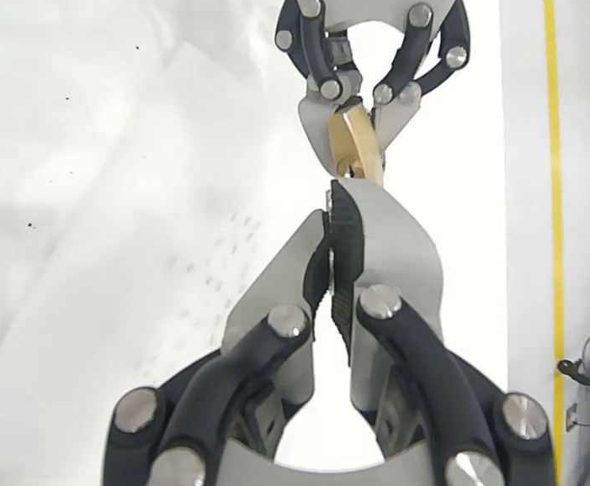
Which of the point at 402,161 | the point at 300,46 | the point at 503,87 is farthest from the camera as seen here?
the point at 503,87

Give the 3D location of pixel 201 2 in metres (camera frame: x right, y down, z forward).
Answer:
(-0.070, -0.181, 0.284)

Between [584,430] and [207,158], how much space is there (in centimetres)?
267.1

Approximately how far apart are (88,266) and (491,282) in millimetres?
432

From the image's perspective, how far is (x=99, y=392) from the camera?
0.911ft

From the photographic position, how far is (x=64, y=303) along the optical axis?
0.263 meters

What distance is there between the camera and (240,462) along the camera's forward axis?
0.070 m

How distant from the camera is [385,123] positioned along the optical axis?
0.169m

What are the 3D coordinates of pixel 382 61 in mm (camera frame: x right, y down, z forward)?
(87, -176, 369)

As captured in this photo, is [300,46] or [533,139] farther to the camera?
[533,139]

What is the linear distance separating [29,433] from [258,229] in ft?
0.671

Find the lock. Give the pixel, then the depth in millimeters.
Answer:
(355,144), 157 millimeters

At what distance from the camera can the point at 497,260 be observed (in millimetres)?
479

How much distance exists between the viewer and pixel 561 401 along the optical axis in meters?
1.961

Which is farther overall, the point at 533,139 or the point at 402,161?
the point at 533,139

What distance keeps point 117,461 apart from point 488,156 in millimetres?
488

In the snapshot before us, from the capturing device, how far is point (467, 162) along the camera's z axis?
442mm

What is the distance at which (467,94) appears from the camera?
1.422 ft
